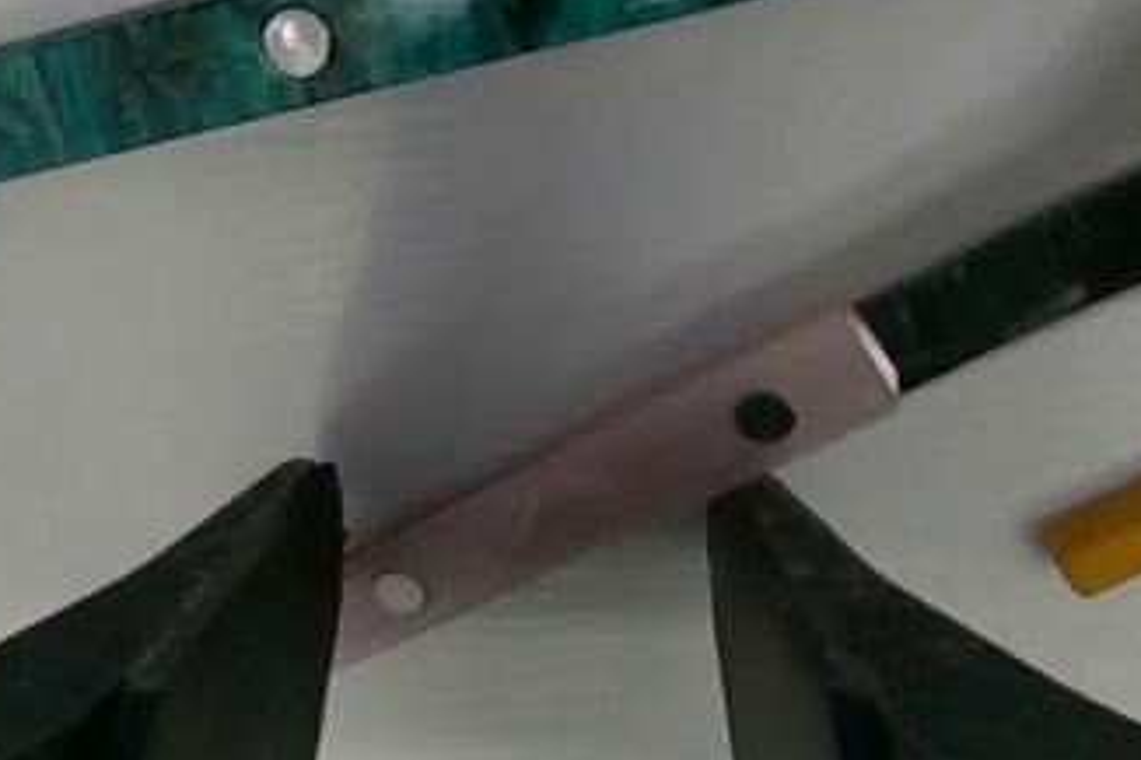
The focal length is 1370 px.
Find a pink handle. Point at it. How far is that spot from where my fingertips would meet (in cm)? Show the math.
Where the fingertips would meet: at (522, 492), depth ≈ 14.9 cm
Pink handle: at (621, 499), depth ≈ 14.2 cm
Forward = object depth - fingertip depth = 14.2 - 14.9 = -0.7 cm
Right of the fingertips ≈ 1.0 cm
Down from the fingertips ≈ 0.0 cm
Straight-line distance = sqrt(forward^2 + right^2 + down^2) = sqrt((-0.7)^2 + 1.0^2 + 0.0^2) = 1.2 cm
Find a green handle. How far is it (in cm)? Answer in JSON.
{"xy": [393, 29], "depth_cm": 12.0}
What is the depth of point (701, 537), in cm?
14.9
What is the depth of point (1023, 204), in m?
0.128
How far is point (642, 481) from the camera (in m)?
0.140
